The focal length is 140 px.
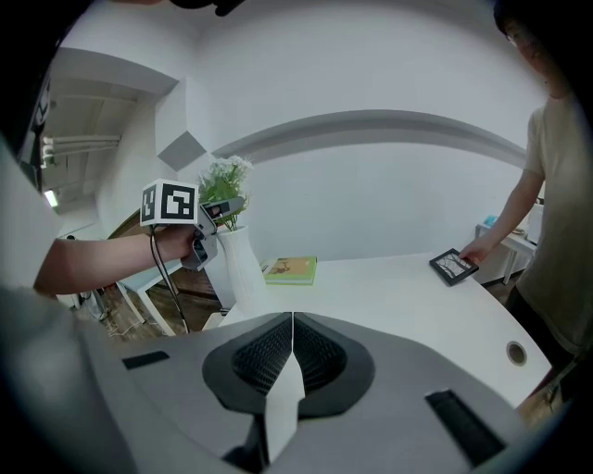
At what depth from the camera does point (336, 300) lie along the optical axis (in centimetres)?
37.1

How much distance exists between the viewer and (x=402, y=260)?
0.480 metres

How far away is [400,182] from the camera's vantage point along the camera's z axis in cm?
74.4

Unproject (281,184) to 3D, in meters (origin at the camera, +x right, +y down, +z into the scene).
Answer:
(-0.093, -0.406, 0.928)

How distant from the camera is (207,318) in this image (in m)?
1.305

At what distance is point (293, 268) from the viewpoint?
1.721ft

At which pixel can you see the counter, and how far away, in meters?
(390, 305), 0.310 meters

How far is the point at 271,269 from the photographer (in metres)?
0.539

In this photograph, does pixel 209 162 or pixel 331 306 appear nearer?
pixel 331 306

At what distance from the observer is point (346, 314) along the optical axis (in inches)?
12.59

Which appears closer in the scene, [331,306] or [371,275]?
[331,306]

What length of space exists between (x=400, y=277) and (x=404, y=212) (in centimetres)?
65.3

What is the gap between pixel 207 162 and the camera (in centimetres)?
80.4

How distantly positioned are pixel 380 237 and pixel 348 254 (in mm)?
258

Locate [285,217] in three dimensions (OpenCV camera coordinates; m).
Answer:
(-0.064, -0.189, 1.007)

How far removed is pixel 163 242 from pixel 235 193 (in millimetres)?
172

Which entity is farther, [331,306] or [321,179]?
[321,179]

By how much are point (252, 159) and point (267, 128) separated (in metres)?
0.270

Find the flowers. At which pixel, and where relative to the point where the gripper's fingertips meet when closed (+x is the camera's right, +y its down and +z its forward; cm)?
(226, 174), offset (-12.9, -19.1, 14.3)

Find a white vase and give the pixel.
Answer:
[240,268]
